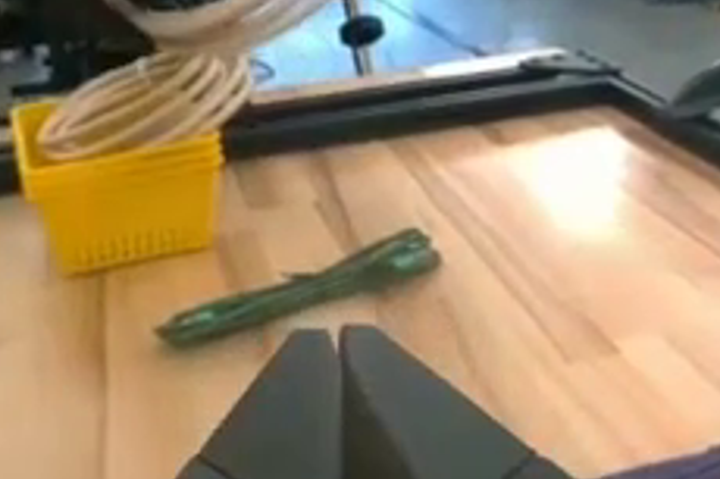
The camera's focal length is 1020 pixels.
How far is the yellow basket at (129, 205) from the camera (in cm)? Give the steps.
Real size ≈ 11.1 cm
Opposite edges: (23, 187), (217, 187)
Apparent size = 217 − 23 = 194 px
Depth = focal length × real size / apparent size = 1020 × 11.1 / 194 = 58.4 cm
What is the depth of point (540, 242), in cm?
57.1
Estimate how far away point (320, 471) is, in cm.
7.2
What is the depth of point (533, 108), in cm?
78.5
